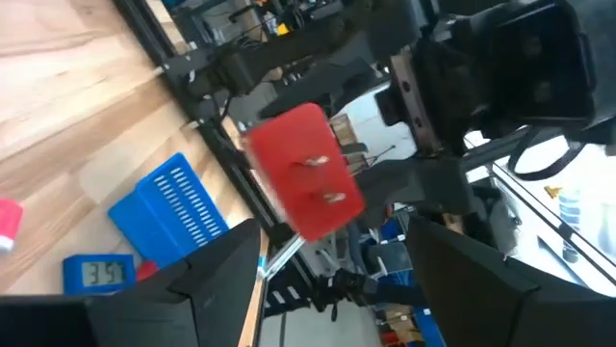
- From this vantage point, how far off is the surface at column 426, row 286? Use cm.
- Its depth is about 9.2 cm.
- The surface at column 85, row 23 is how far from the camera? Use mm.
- Its depth is about 423 mm.
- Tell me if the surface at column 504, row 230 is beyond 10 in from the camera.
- no
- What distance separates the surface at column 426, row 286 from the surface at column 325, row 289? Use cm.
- 79.0 cm
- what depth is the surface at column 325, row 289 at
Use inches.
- Roughly 32.9 in from the viewpoint.
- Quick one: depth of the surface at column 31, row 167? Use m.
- The surface at column 31, row 167 sits about 0.282 m away.
